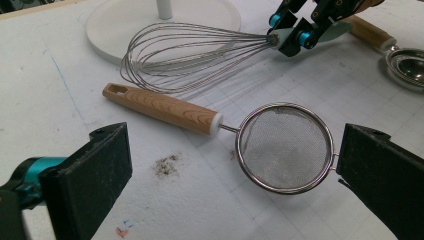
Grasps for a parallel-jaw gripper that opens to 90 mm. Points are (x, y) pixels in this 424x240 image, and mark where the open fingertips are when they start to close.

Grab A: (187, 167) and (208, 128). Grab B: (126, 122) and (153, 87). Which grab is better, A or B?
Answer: B

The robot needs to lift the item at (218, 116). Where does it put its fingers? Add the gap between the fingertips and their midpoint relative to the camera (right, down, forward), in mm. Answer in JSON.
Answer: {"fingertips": [[146, 130], [172, 94]], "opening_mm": 47, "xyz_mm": [-48, -8, 202]}

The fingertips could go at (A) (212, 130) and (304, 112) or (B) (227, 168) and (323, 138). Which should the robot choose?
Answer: B

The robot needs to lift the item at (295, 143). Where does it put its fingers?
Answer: [[231, 128], [333, 182]]

